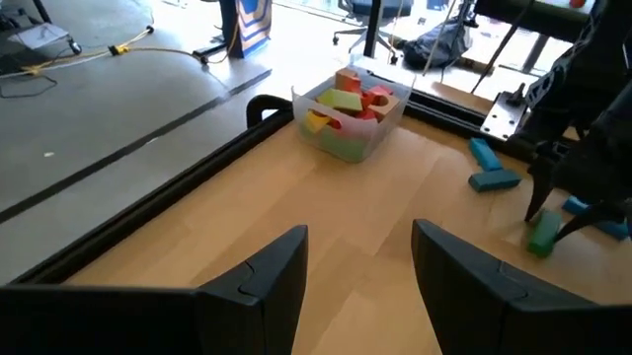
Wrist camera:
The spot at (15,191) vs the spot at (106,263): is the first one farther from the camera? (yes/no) Yes.
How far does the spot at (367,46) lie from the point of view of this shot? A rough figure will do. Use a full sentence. The distance between the lens and the spot at (367,46) is 2.2 m.
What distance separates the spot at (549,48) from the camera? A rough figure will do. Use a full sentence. The distance between the lens and the spot at (549,48) is 2.6 m.
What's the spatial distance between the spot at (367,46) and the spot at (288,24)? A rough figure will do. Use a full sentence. The 3D distance between the spot at (367,46) and the spot at (288,24) comes to 1.5 m.
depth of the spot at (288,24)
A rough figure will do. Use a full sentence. Relative to the camera, the spot at (288,24) sits at a depth of 3.3 m.
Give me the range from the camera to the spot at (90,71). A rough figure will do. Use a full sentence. In this image, the depth of the spot at (90,71) is roughly 2.4 m.
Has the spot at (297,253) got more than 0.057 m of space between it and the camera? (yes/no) Yes.
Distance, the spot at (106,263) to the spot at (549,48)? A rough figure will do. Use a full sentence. distance from the spot at (106,263) to the spot at (549,48) is roughly 3.3 m
